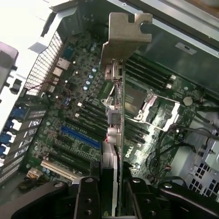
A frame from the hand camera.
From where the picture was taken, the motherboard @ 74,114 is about 37.2 centimetres away.
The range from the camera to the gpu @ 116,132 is 14.7 centimetres.
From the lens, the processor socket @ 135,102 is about 37.9 centimetres away.
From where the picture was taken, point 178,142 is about 39.0 centimetres away.
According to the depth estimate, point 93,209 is 7.6 centimetres from the camera.
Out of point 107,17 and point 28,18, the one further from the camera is point 28,18.
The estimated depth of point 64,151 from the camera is 36.8 centimetres.
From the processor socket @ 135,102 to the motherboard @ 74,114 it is 13.1 centimetres.
